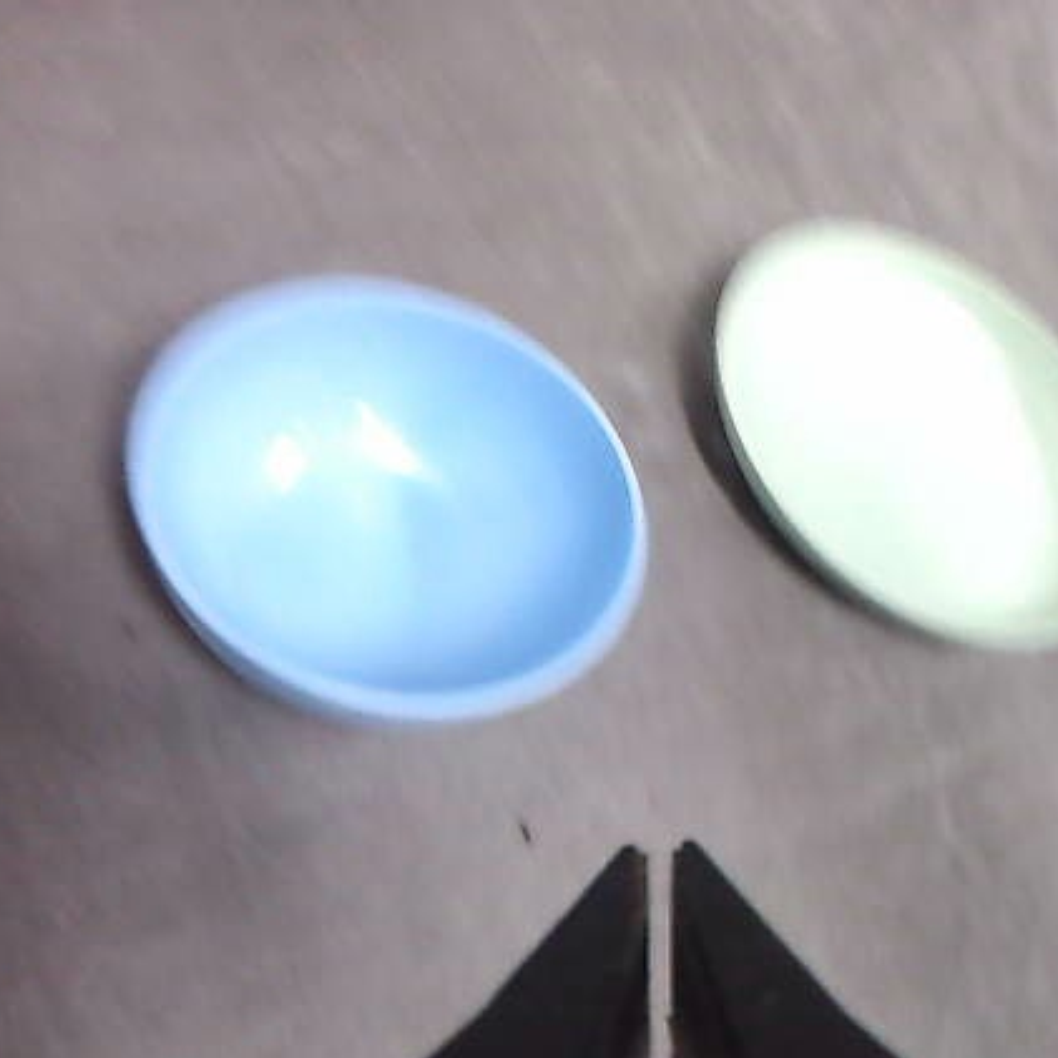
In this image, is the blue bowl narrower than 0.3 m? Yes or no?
yes
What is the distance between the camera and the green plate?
0.491 m
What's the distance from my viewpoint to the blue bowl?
0.362 m
